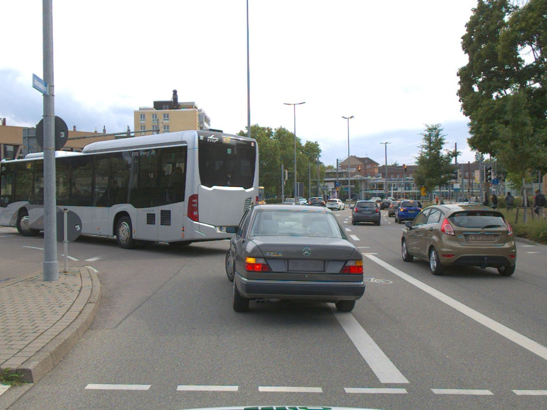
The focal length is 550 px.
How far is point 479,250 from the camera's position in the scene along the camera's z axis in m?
10.9

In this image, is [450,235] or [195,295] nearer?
[195,295]

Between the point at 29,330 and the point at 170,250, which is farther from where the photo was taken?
the point at 170,250

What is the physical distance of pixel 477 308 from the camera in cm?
805

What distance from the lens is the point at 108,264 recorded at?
12.5 metres

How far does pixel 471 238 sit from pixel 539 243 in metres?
8.20

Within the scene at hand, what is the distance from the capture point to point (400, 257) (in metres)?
15.1

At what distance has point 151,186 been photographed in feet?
52.8

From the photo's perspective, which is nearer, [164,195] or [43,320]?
[43,320]

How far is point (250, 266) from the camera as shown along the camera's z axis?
6.57m

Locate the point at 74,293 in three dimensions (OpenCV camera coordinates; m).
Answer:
(-2.91, 1.24, 8.02)

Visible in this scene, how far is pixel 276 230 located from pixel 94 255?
8.60 metres

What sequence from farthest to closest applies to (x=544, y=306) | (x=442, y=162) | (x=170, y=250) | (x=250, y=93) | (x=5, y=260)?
(x=442, y=162) → (x=250, y=93) → (x=170, y=250) → (x=5, y=260) → (x=544, y=306)

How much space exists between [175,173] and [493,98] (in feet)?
106

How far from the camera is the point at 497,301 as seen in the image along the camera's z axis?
341 inches

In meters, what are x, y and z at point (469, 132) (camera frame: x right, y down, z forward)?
(13.74, -4.87, 39.14)

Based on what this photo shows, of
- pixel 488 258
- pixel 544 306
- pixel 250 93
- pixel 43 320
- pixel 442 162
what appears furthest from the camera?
pixel 442 162

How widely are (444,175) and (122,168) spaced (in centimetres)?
2905

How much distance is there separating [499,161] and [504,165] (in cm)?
60

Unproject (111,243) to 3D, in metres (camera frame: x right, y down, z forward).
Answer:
(-5.30, 1.21, 17.97)

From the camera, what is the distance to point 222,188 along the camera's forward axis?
14.6 metres

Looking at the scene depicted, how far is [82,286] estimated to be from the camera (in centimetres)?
879

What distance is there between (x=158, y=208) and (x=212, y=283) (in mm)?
5537
